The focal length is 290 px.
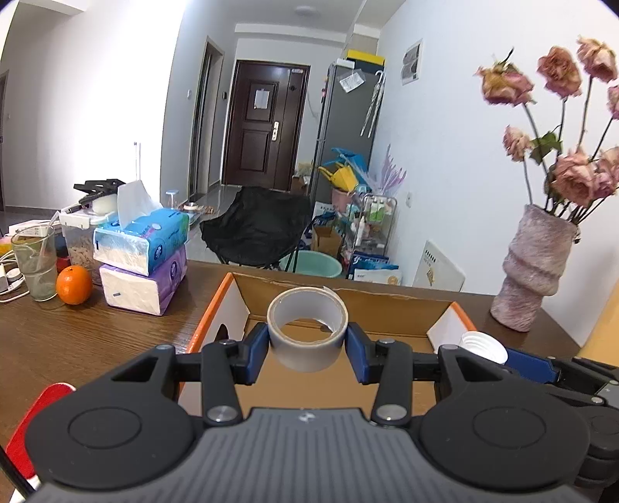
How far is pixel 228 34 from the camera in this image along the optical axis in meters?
3.15

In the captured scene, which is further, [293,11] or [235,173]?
[235,173]

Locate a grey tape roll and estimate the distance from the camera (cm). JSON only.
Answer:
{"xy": [308, 329], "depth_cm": 40.8}

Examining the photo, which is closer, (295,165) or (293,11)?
(293,11)

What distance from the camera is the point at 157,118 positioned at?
2.14 meters

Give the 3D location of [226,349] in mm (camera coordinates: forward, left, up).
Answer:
(103, 31, -34)

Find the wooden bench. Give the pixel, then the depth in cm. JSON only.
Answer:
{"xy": [77, 341], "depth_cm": 28.4}

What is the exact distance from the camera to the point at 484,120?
3.242ft

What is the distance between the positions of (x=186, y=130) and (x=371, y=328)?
317.9cm

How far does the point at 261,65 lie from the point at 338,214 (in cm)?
304.5

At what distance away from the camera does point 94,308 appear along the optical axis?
0.35 m

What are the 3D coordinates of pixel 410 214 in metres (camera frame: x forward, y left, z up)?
(1.749, -0.651, 0.275)

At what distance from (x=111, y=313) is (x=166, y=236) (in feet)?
0.48

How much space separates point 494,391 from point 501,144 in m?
1.19

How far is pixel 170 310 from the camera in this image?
393 millimetres

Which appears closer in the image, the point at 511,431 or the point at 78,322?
the point at 511,431

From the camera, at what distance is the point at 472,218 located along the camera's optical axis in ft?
3.58

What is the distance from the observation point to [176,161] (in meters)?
2.74

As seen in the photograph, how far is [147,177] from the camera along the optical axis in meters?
2.35
